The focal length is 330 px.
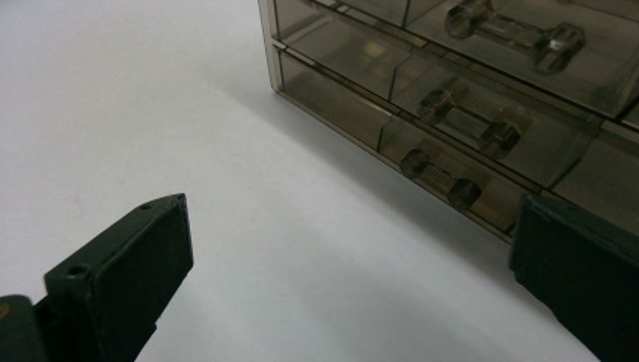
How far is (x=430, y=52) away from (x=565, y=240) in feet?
0.25

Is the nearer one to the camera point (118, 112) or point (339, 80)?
point (339, 80)

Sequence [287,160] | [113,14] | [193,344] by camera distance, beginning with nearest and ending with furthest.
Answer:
[193,344]
[287,160]
[113,14]

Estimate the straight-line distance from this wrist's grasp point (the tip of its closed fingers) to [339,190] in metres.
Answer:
0.05

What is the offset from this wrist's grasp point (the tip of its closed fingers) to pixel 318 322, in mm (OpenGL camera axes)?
(-9, -47, -16)

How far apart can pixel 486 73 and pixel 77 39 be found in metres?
0.29

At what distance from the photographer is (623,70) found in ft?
0.27

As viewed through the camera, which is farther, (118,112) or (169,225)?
(118,112)

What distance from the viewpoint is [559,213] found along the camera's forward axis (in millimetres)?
73

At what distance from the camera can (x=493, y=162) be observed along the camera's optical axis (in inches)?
4.94

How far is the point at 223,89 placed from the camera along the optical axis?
0.21 meters

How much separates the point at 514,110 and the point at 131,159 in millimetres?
182

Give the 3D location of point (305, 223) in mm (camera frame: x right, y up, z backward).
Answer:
(-6, -20, -153)

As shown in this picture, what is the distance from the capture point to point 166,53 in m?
0.24

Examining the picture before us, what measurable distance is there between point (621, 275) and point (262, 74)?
0.672 ft

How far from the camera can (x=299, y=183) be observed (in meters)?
0.17

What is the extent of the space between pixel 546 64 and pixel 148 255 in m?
0.11

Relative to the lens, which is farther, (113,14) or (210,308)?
(113,14)

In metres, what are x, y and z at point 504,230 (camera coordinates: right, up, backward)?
(0.082, -0.021, -0.143)

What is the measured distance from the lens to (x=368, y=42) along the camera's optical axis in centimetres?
13.3

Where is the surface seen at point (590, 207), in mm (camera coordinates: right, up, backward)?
(92, -9, -110)

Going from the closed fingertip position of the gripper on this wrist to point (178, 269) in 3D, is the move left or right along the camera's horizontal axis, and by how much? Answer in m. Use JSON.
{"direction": "left", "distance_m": 0.044}

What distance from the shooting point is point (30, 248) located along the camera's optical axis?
14.9 cm

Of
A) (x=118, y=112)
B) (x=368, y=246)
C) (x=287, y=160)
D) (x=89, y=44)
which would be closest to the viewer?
(x=368, y=246)

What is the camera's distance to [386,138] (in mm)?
160

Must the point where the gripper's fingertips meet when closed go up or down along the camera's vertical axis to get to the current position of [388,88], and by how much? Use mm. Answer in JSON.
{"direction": "up", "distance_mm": 49}

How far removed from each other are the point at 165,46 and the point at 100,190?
0.13 meters
